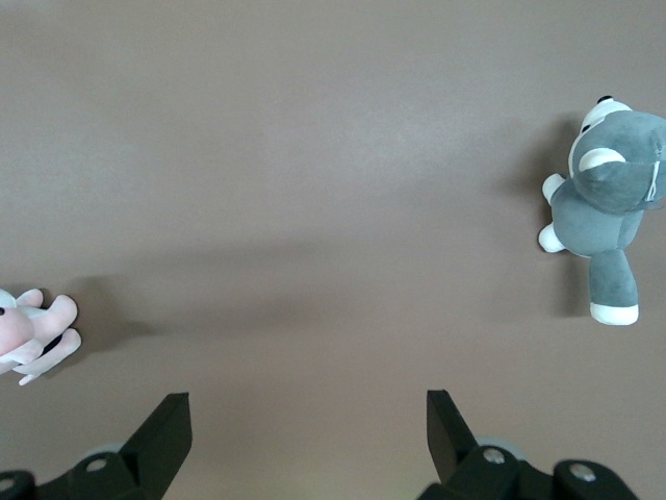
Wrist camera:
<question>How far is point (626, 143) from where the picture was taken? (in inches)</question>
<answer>16.7</answer>
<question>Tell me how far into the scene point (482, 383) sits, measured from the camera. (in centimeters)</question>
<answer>62.8</answer>
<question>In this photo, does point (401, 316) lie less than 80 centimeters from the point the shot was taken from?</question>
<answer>Yes.</answer>
